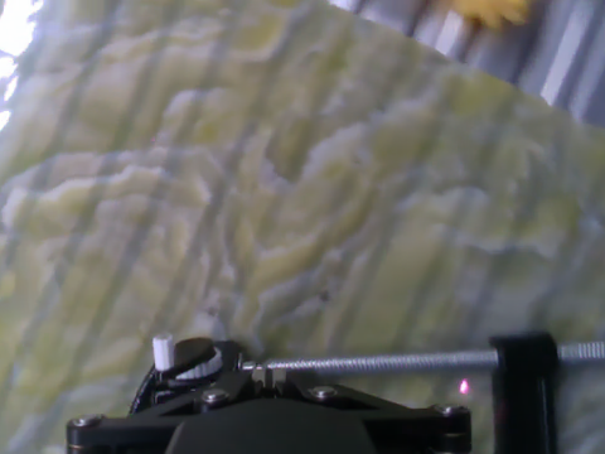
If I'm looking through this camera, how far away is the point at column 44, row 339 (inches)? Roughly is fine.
15 in

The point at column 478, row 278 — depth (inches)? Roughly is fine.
15 in

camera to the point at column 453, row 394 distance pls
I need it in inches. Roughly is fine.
15 in

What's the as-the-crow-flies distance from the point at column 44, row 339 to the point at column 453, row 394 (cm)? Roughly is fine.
28 cm

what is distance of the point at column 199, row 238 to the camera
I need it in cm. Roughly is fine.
38 cm

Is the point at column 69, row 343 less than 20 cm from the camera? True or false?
false

